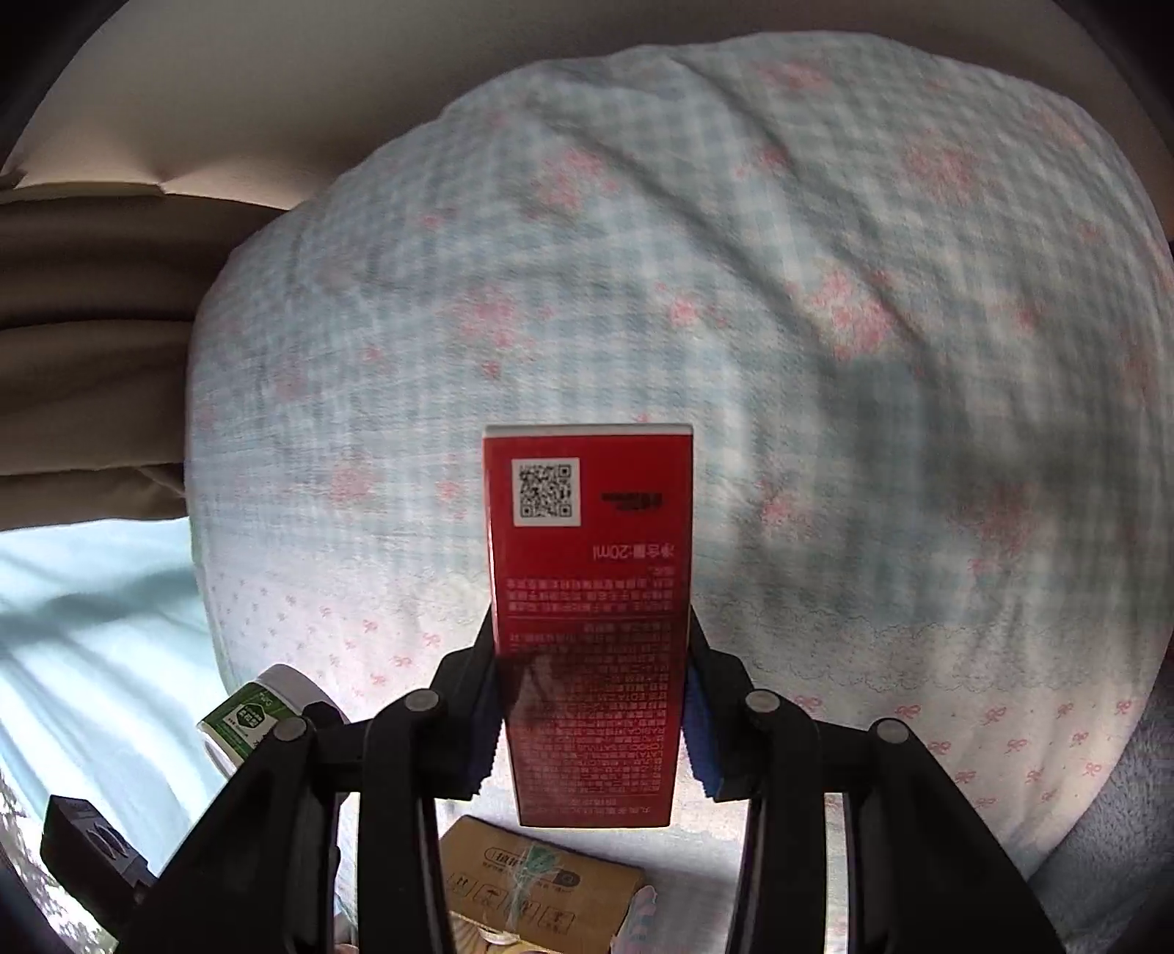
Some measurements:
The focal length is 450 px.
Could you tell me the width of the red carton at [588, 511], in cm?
3.9

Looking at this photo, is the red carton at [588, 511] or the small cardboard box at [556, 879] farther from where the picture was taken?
small cardboard box

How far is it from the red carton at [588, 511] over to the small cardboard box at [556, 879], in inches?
13.7

